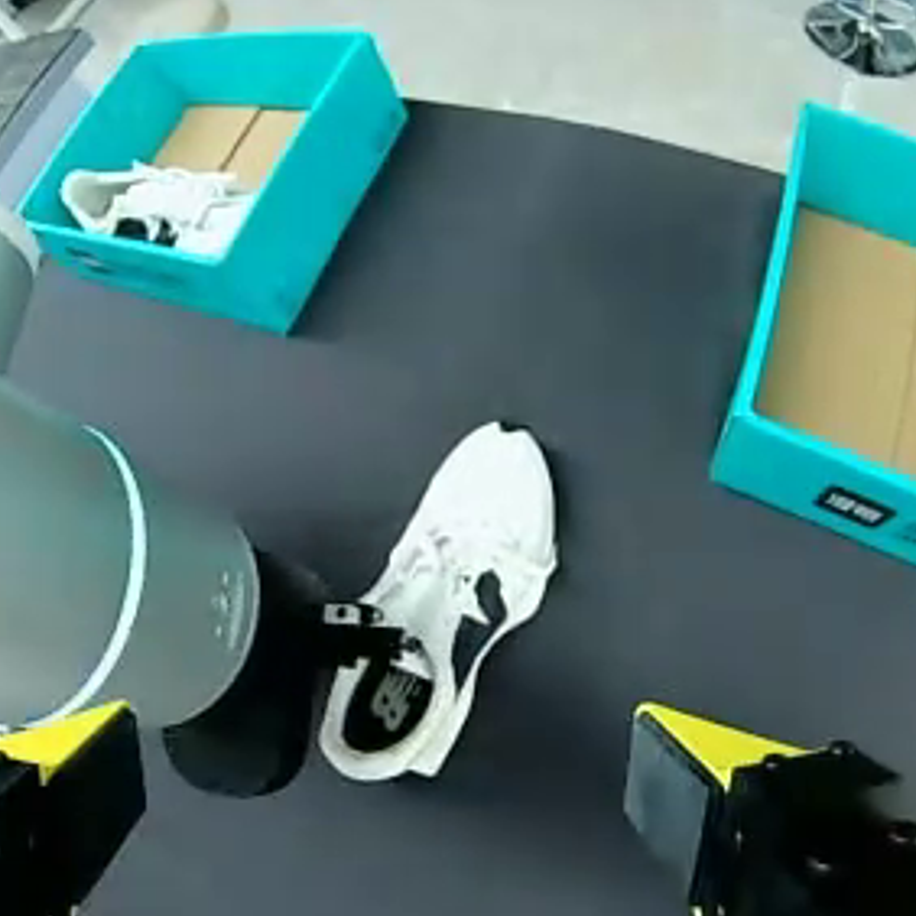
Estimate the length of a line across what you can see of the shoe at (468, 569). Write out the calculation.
Actual span: about 27.8 cm
Opposite edges: (346, 775), (539, 452)
Span in the image = sqrt((539 - 346)^2 + (775 - 452)^2) = 376 px
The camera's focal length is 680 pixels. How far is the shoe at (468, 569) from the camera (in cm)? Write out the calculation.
Distance = focal length * actual span / span in the image = 680 * 27.8 / 376 = 50.3 cm
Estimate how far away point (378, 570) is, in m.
0.574
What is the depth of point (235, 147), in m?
0.785
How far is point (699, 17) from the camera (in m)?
1.560
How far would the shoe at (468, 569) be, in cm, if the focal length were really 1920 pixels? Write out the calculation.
Distance = focal length * actual span / span in the image = 1920 * 27.8 / 376 = 142.0 cm
